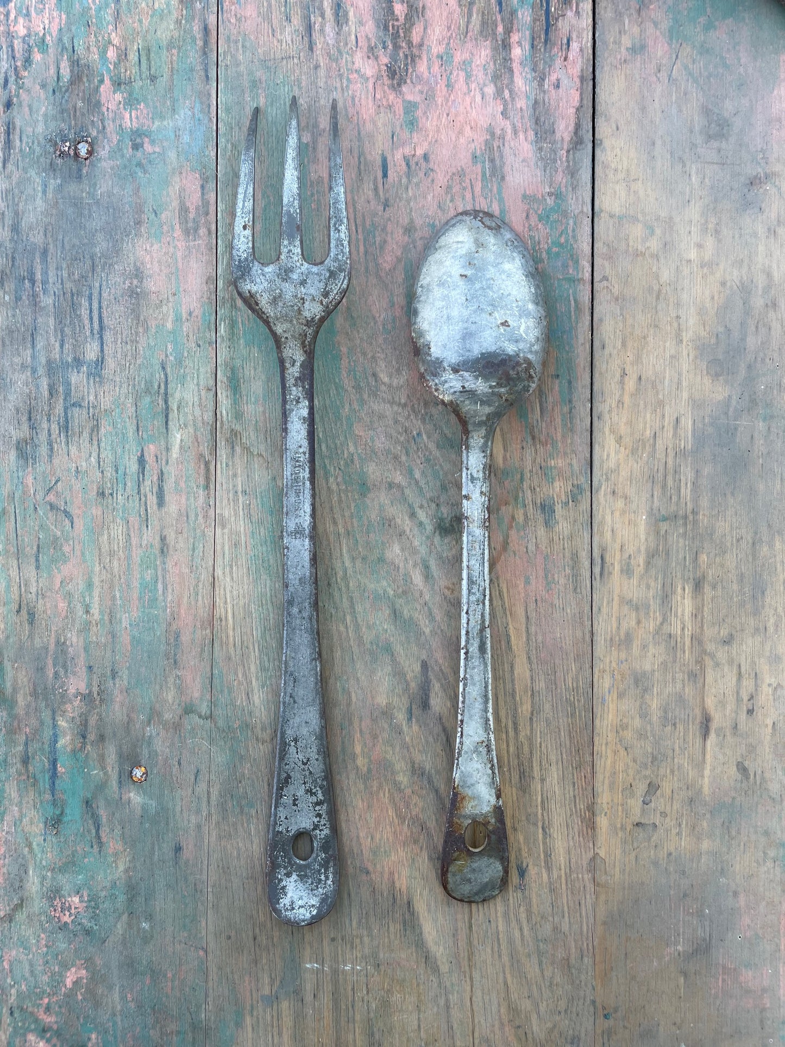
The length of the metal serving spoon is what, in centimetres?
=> 27.5 cm
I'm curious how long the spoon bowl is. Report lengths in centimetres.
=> 8.6 cm
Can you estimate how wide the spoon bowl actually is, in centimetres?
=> 5.4 cm
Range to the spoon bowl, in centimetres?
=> 43.0 cm
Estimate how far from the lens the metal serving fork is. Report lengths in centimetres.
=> 43.7 cm
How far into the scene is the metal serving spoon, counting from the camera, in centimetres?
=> 43.1 cm
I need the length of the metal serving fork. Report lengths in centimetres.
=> 33.4 cm
